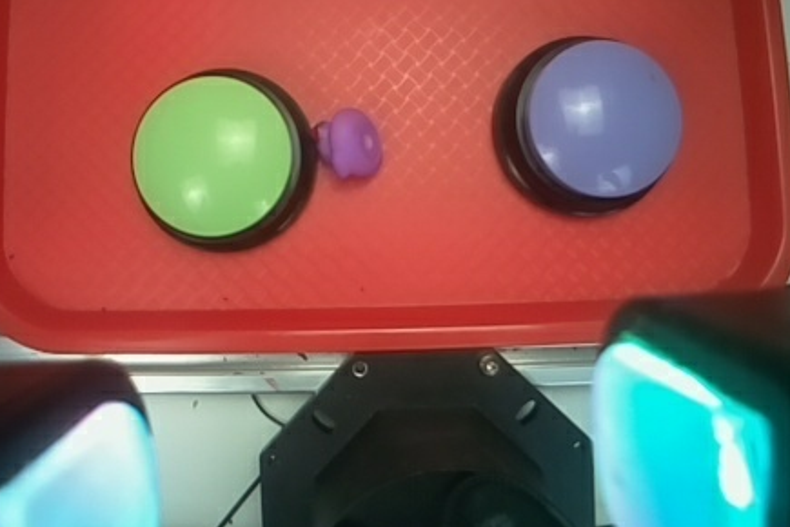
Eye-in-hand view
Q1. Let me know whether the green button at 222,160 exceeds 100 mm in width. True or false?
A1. false

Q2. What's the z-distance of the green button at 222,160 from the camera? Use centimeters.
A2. 25.7 cm

